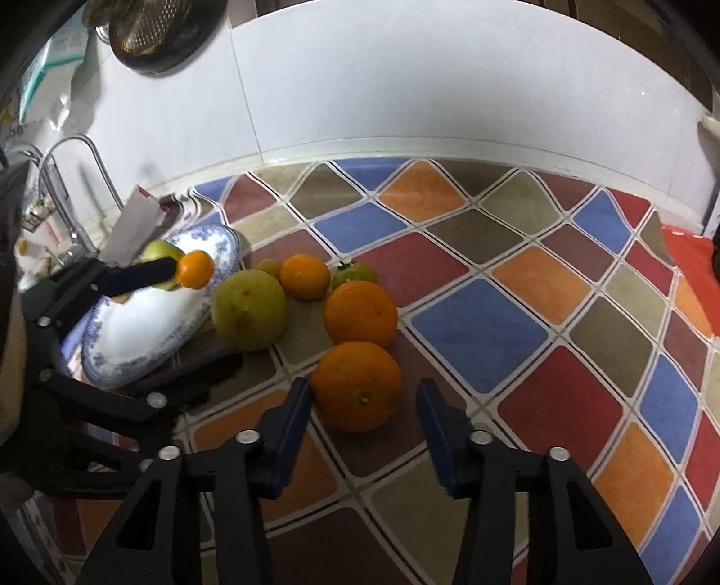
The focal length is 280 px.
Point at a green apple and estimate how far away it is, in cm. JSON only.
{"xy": [158, 248], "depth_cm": 20.1}
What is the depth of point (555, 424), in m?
0.115
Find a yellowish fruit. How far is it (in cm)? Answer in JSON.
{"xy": [248, 309], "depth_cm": 14.1}
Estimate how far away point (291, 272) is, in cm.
18.3
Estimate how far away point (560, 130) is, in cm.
20.4
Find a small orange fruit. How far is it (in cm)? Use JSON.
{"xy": [303, 273], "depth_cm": 18.1}
